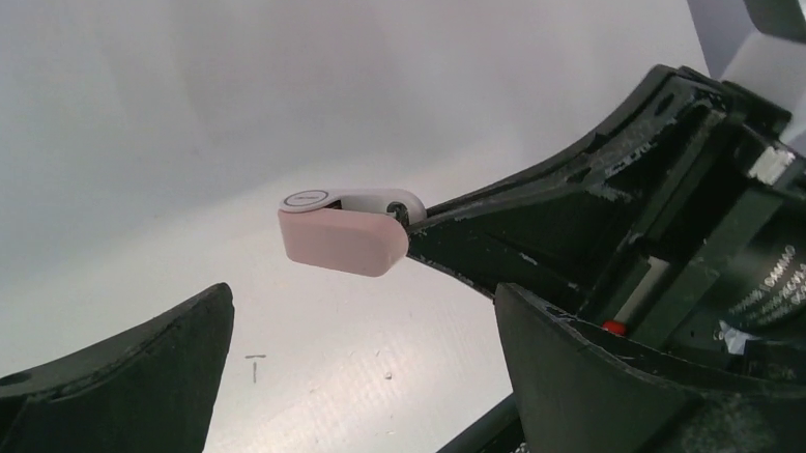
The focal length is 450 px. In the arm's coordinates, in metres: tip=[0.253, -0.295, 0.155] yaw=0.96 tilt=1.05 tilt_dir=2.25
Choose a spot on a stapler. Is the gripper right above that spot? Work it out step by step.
Stapler: pixel (342, 232)
Spot straight below the gripper: (265, 292)
Offset right in the image ≈ 0.005 m
Offset up in the image ≈ 0.024 m
Image right, in the arm's axes = (cos(yaw), sin(yaw)) = (cos(0.96), sin(0.96)) = (0.574, 0.819)
Image up, in the arm's axes = (-sin(yaw), cos(yaw)) = (-0.819, 0.574)
Move = offset right × image right + offset up × image up = 0.005 × (0.574, 0.819) + 0.024 × (-0.819, 0.574) = (-0.017, 0.018) m
Target = tip + move = (0.253, -0.295) + (-0.017, 0.018) = (0.236, -0.277) m
Distance to move = √((-0.017)² + 0.018²) = 0.025 m
Lined up (within 0.02 m)? 0.025 ≥ 0.02, so no
